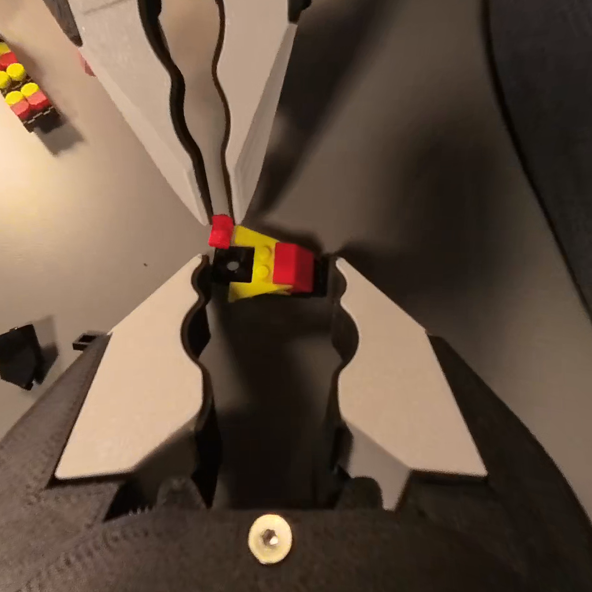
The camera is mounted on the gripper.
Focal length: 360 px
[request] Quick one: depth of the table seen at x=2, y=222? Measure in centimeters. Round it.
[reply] The camera is 15 cm from the table seen at x=2, y=222.
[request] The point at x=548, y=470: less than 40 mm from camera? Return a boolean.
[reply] false
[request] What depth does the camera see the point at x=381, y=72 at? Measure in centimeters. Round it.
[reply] The camera is 19 cm from the point at x=381, y=72.
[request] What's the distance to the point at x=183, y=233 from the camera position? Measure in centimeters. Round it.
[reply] Approximately 15 cm.
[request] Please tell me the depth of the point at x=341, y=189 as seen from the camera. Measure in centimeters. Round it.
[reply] Approximately 17 cm.
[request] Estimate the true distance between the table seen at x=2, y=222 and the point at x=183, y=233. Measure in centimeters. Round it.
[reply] Around 8 cm.
